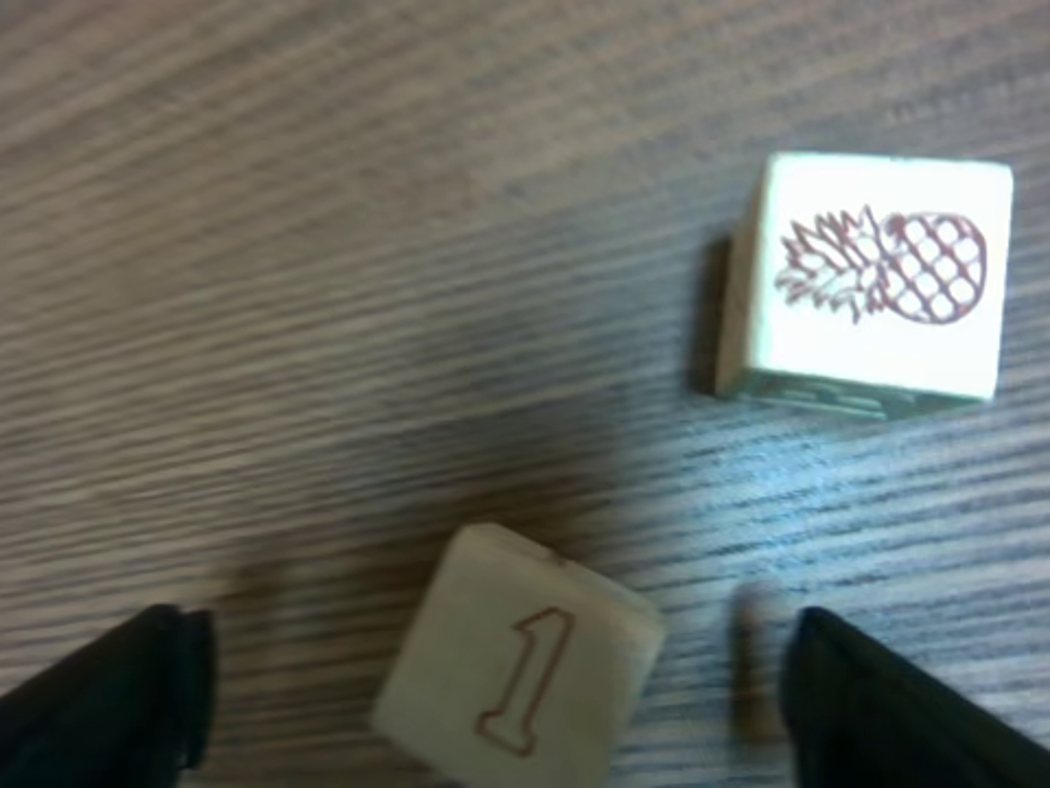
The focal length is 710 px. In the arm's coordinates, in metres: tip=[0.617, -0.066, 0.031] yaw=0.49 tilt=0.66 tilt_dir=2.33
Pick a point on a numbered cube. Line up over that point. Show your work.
Numbered cube: at (530, 646)
Going straight down, the gripper lands at: (466, 646)
Gap right in the image ≈ 0.008 m
Gap up in the image ≈ 0.000 m
Image right, in the arm's axes = (cos(yaw), sin(yaw)) = (cos(0.49), sin(0.49)) = (0.882, 0.471)
Image up, in the arm's axes = (-sin(yaw), cos(yaw)) = (-0.471, 0.882)
Move = gap right · image right + gap up · image up = 0.008 · (0.882, 0.471) + 0.000 · (-0.471, 0.882) = (0.007, 0.004) m
Goal = tip + move = (0.617, -0.066) + (0.007, 0.004) = (0.624, -0.062) m
Distance to move = √(0.007² + 0.004²) = 0.008 m
Lined up before moving (within 0.02 m)? 0.008 < 0.02, so yes
